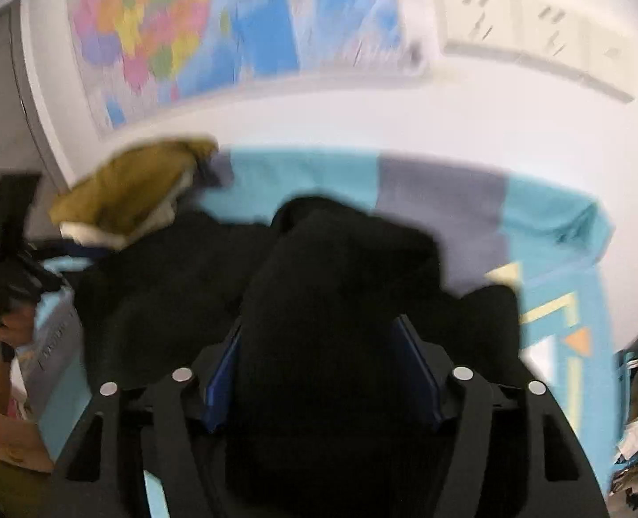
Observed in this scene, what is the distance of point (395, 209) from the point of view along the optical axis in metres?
0.34

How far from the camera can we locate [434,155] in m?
0.30

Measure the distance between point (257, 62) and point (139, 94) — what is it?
342 mm

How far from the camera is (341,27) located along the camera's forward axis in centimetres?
23.1

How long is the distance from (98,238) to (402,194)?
44.1cm

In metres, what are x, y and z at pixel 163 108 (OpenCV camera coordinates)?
(-0.319, -0.305, 0.426)

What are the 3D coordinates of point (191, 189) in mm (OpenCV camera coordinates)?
(-220, -119, 424)

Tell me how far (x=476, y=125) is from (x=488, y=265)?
16.3 centimetres

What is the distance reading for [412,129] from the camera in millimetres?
290

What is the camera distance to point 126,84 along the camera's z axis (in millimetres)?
411

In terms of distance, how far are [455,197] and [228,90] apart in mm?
370

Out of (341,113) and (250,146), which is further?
(250,146)

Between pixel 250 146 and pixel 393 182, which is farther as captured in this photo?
pixel 250 146

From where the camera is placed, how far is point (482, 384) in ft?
0.21

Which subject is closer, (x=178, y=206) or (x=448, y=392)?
(x=448, y=392)

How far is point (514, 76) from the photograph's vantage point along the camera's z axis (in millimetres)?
184

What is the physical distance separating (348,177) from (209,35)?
0.32 m

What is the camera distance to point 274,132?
377 millimetres

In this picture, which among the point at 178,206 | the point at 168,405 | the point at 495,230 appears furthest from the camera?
the point at 178,206

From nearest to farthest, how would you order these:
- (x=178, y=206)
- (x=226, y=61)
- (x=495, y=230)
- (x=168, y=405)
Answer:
1. (x=168, y=405)
2. (x=495, y=230)
3. (x=226, y=61)
4. (x=178, y=206)

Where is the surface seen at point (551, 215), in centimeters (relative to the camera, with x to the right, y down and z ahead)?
(29.3, -5.3, 24.6)

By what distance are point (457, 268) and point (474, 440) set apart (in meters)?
0.21

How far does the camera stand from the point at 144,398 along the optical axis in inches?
2.47
